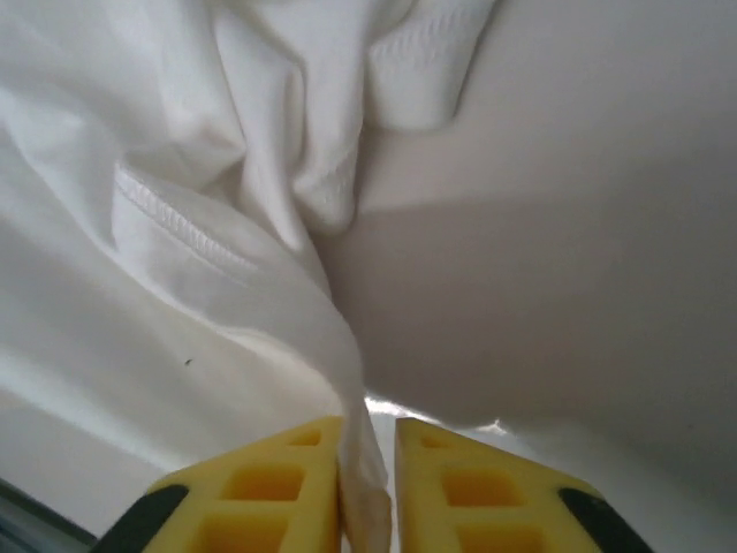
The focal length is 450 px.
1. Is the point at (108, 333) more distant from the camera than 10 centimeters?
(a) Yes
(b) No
a
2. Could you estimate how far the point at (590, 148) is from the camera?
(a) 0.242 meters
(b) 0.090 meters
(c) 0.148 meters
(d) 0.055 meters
b
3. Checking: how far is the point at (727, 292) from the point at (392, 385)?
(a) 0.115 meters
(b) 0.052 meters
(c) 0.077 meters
c
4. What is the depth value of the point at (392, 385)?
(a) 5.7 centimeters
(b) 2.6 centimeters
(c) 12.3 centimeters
c
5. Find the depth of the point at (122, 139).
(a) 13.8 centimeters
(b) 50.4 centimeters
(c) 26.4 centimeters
a
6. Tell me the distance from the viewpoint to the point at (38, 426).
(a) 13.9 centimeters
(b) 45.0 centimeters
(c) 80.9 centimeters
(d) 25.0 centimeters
d
